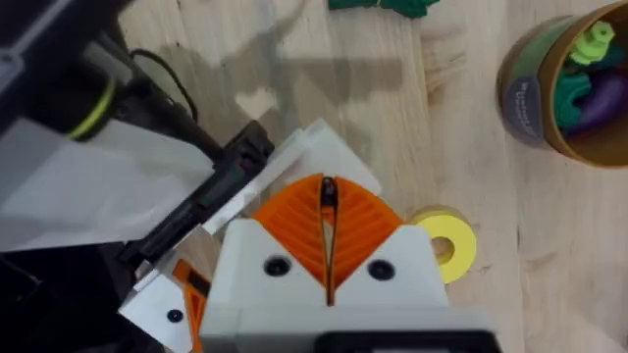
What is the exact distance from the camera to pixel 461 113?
0.387 m

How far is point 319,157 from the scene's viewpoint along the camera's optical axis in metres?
0.200

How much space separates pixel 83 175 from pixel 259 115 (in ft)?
0.859

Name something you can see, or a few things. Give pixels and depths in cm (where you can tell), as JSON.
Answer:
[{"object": "white holder", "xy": [329, 147], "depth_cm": 20.0}, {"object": "green vegetable", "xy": [383, 5]}, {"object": "bucket", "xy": [549, 93], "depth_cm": 28.7}]

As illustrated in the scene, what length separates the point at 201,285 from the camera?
240mm

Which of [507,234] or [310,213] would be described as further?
[507,234]

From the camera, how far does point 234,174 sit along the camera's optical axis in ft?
0.600

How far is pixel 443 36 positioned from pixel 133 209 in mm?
332

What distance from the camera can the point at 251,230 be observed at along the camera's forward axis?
152 mm

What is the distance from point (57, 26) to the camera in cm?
6.9

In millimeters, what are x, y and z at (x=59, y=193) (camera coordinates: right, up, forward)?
(-86, -7, 118)

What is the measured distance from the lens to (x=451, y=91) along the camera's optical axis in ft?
1.248

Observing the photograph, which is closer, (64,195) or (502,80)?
(64,195)

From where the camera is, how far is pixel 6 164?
0.314ft

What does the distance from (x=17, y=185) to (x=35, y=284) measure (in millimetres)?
1558

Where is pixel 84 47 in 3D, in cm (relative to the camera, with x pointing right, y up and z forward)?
(-4.9, 2.6, 7.5)

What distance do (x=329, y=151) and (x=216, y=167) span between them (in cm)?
6.1

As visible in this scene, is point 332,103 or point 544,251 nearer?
point 332,103
